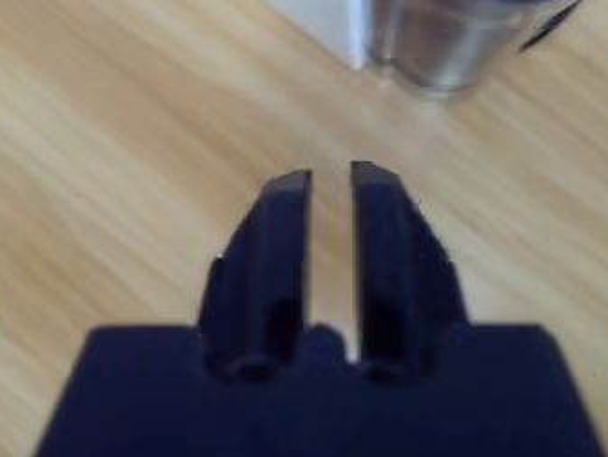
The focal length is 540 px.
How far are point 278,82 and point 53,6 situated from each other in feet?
0.51

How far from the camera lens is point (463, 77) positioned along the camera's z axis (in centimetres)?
26.8

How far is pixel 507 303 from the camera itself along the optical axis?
322 millimetres

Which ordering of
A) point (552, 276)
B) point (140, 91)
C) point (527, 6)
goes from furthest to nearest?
point (140, 91), point (552, 276), point (527, 6)

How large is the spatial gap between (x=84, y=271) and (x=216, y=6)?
0.617 ft

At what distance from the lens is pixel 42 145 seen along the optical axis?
349 millimetres

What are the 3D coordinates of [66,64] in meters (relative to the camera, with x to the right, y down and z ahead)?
(-0.153, -0.106, 0.346)

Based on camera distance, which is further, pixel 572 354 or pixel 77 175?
pixel 77 175

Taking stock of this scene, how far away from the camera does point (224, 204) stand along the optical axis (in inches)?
13.32

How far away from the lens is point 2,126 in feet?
1.15

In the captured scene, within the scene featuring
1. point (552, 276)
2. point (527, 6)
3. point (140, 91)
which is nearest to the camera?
point (527, 6)

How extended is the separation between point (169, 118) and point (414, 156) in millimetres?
155

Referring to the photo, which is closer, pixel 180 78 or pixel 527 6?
pixel 527 6

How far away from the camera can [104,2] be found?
1.124ft

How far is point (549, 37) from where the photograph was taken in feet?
1.04

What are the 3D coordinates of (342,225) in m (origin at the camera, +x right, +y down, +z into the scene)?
(0.023, -0.002, 0.331)

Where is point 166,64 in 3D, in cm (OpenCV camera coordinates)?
(-8.8, -10.5, 34.0)

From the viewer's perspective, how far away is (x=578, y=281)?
318mm

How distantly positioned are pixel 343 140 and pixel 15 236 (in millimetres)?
219

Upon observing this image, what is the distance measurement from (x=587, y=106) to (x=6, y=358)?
394 millimetres

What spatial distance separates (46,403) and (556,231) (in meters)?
0.33

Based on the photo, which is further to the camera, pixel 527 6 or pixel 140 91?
pixel 140 91

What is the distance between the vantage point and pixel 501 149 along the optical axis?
1.052 feet
